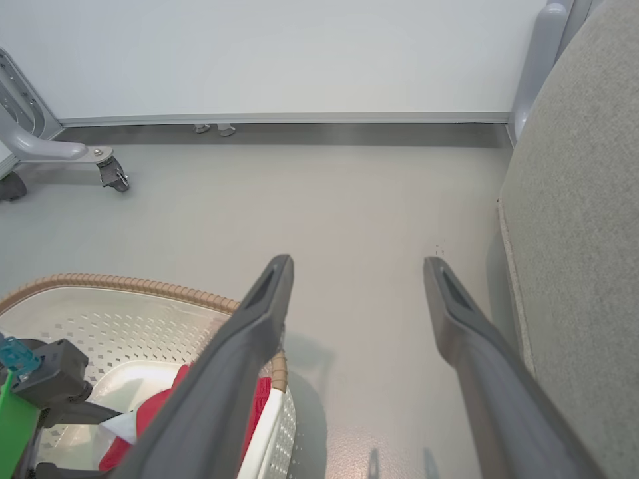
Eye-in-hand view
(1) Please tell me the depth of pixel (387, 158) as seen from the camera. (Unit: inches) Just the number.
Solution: 23.7
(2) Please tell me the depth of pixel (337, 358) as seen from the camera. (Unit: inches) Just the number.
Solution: 14.8
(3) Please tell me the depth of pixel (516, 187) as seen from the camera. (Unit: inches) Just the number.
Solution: 11.3
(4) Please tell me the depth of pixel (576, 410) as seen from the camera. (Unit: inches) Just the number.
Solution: 6.3
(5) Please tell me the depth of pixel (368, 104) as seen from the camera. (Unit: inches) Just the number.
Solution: 22.2
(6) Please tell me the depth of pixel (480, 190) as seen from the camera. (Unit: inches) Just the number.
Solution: 20.0
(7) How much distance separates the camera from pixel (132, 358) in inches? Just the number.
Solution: 15.3
